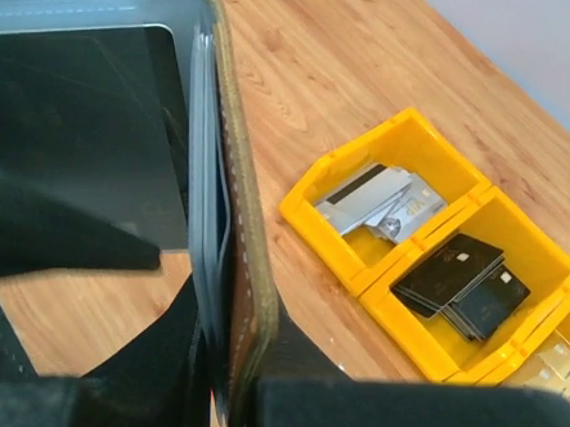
(1) Determine whether the spot at pixel 205,360 or the spot at pixel 241,1 is closer to the camera. Tell me briefly.
Solution: The spot at pixel 205,360 is closer.
(2) How far does the camera sit from the spot at pixel 152,345? Give it in millimetres. Tell me briefly.
Solution: Its depth is about 91mm.
(3) What's the camera's distance to the spot at pixel 369,336? Give it in millimetres. Tell me briefly.
Solution: The depth is 539mm.
